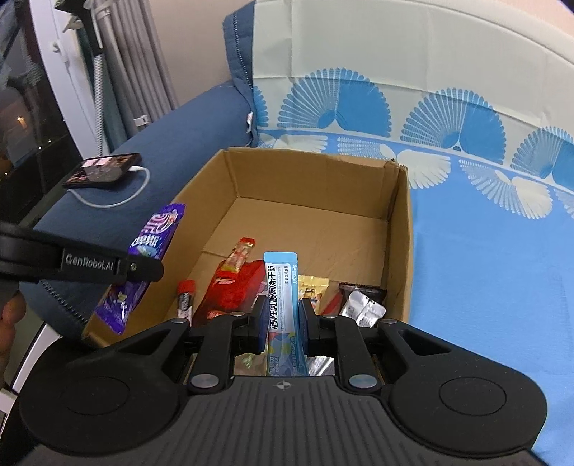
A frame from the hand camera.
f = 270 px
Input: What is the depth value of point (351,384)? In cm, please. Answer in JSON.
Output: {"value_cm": 5.5}
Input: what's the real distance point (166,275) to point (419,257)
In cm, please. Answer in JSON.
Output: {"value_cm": 36.6}
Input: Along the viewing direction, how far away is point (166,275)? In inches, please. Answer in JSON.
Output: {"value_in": 12.9}
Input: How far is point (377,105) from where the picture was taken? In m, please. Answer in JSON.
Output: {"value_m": 0.532}
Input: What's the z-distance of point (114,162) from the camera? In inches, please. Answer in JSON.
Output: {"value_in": 14.1}
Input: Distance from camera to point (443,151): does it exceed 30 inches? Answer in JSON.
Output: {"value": false}
